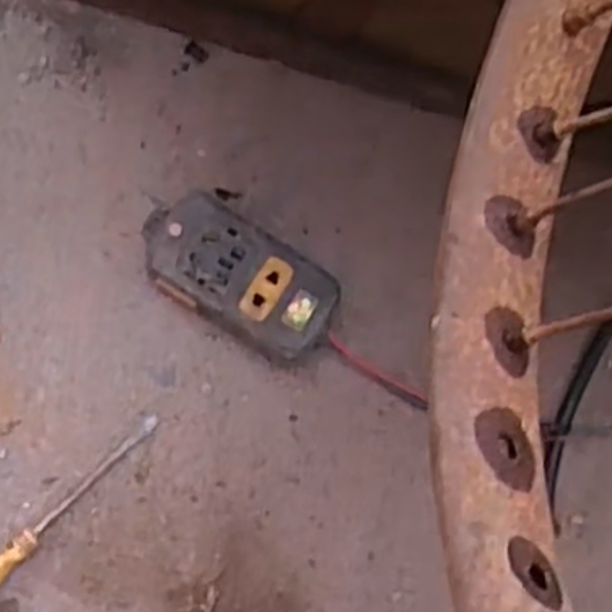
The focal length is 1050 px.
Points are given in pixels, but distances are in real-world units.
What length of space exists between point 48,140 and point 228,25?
5.15 inches

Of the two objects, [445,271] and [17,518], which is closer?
[445,271]

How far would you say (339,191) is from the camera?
67.4 cm

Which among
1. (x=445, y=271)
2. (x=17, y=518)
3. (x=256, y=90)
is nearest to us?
(x=445, y=271)

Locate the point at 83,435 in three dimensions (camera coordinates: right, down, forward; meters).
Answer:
(-0.134, 0.078, 0.624)

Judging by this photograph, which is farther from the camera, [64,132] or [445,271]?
[64,132]

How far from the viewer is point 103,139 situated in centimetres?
64.7

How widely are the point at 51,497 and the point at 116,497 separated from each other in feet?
0.128

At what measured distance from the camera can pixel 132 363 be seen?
2.085 feet

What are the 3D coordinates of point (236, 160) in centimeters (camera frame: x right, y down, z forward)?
(-4.4, -9.2, 66.5)

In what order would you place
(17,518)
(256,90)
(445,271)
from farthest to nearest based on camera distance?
1. (256,90)
2. (17,518)
3. (445,271)

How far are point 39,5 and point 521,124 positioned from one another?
400 millimetres

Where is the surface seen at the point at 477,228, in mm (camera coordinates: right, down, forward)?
(54, -25, 343)

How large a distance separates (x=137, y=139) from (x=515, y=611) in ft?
1.487

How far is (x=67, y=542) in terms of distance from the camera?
2.018 ft

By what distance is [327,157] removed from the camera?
678mm

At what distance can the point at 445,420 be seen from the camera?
30.6 cm

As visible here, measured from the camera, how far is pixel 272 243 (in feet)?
2.061

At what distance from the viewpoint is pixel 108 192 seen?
642 millimetres

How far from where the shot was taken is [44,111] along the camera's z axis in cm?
64.5

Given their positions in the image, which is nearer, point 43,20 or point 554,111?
point 554,111

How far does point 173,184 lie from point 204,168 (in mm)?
23
